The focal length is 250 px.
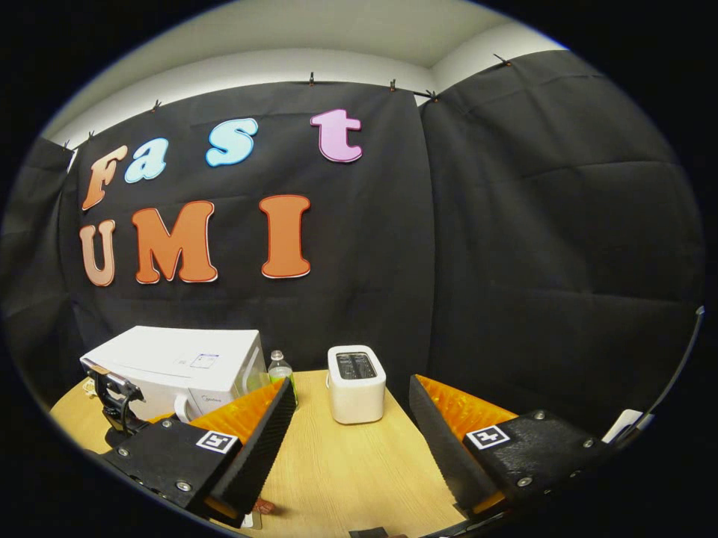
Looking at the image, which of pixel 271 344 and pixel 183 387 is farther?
pixel 271 344

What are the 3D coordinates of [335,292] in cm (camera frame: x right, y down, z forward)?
(-8.5, 9.7, 85.6)

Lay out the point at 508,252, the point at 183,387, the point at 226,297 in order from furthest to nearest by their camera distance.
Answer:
the point at 226,297
the point at 508,252
the point at 183,387

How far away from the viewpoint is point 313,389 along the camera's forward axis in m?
0.63

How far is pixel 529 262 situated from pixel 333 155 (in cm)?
79.1

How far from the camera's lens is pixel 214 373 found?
33.0cm

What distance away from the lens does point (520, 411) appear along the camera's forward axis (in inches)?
19.91

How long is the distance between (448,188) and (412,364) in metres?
0.84

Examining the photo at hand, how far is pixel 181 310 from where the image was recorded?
0.69m

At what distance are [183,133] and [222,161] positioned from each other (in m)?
0.28

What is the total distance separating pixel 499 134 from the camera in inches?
23.61

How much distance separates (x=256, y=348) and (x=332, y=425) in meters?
0.29

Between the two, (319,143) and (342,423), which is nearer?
(342,423)

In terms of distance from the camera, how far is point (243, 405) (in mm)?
102

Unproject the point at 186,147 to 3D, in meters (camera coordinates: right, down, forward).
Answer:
(-0.658, -0.546, 0.629)

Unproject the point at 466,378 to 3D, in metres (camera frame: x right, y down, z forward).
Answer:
(0.416, 0.469, 0.758)

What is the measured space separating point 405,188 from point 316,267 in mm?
489

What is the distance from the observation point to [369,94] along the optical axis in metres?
0.83

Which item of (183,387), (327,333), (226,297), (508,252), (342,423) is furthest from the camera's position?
(327,333)

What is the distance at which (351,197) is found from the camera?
85.1 cm

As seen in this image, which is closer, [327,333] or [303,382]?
[303,382]

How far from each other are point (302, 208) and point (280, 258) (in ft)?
0.71

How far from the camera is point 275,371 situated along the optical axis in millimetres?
504
